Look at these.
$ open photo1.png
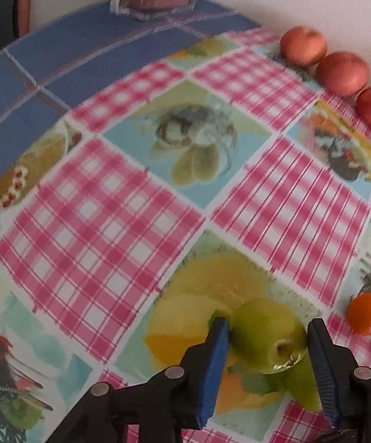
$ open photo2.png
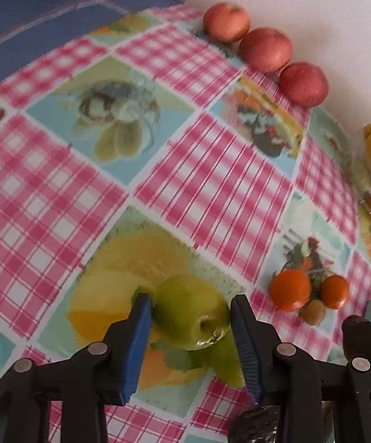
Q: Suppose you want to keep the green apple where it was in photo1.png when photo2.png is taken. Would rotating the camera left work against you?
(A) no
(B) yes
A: A
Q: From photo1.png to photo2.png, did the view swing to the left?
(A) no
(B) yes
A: A
